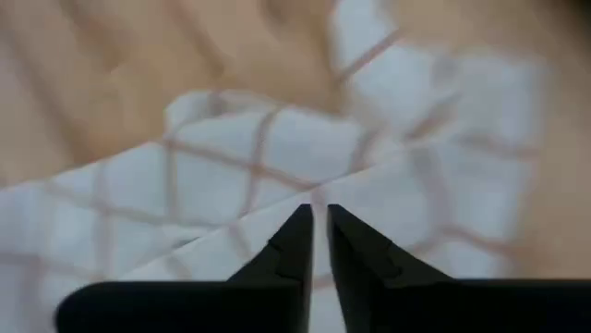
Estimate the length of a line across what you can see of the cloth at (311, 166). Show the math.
True span ≈ 30.6 cm
Edge pixels: (87, 166), (532, 166)
Span in the image = 532 - 87 = 445 px
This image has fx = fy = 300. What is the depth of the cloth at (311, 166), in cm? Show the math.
Distance from the camera = focal length × true span / span in the image = 300 × 30.6 / 445 = 20.6 cm
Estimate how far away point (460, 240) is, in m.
0.19
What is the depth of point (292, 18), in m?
0.21
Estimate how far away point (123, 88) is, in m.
0.24
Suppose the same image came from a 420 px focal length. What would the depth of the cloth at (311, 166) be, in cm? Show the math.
Distance from the camera = focal length × true span / span in the image = 420 × 30.6 / 445 = 28.9 cm
